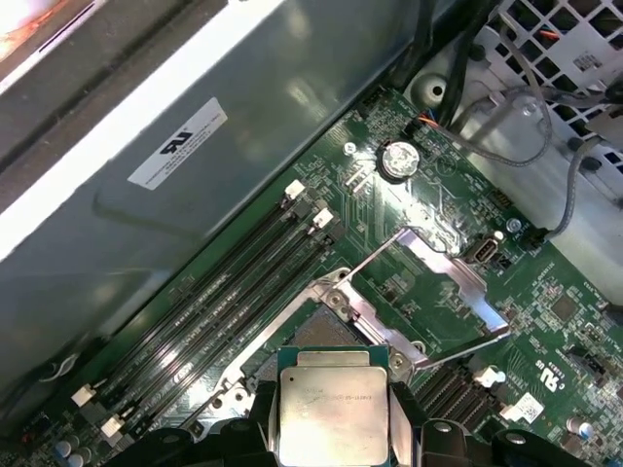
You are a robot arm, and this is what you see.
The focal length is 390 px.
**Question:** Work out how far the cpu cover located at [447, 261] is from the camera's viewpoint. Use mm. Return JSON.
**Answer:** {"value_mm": 154}

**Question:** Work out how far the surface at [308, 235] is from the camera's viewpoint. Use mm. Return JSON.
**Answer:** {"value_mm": 205}

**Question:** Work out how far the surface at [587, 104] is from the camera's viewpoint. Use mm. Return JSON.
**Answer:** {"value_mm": 195}

